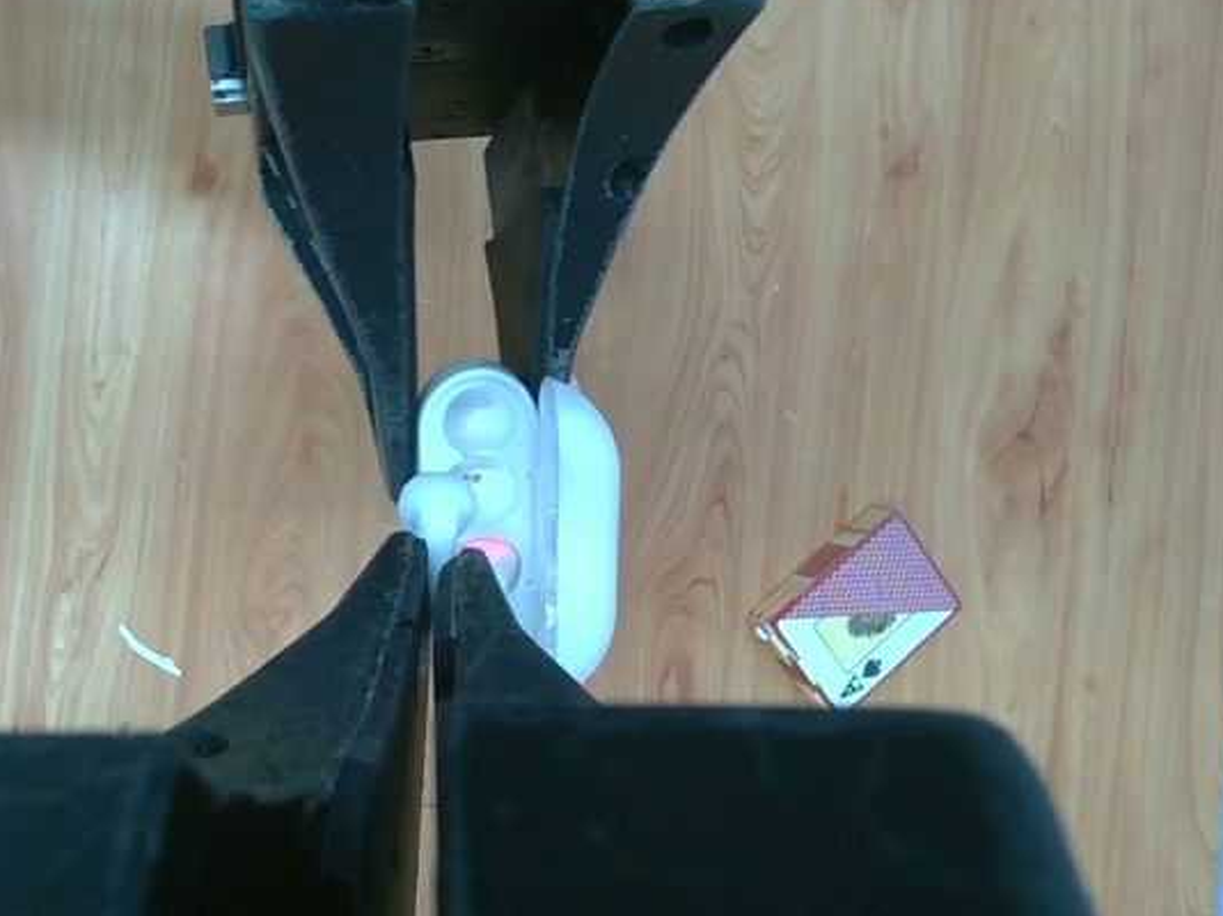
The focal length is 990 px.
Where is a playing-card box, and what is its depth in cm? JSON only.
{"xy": [866, 601], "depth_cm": 48.4}
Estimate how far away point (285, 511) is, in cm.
44.3
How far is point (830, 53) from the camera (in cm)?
49.9
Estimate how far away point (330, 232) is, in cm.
16.3
